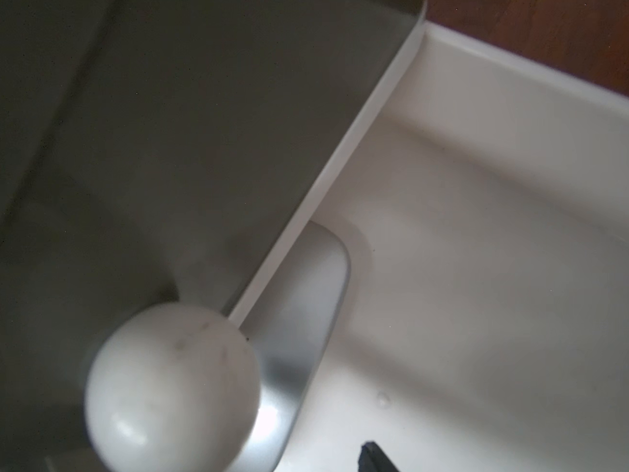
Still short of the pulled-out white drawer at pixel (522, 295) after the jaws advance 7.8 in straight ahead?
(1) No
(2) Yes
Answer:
1
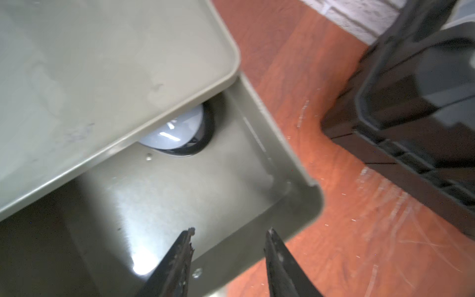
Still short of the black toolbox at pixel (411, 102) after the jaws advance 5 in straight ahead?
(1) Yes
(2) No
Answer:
2
